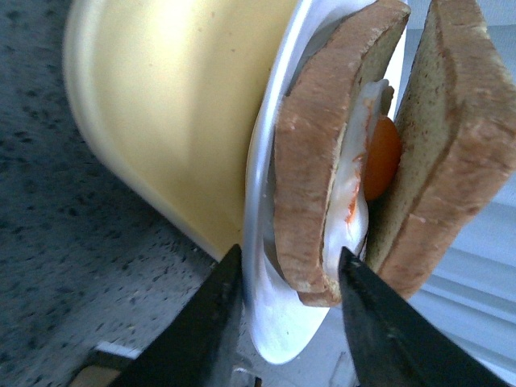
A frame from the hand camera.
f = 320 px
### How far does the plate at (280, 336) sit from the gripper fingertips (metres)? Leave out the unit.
0.044

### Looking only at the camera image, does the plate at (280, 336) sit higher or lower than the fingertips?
lower

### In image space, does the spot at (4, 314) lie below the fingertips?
yes

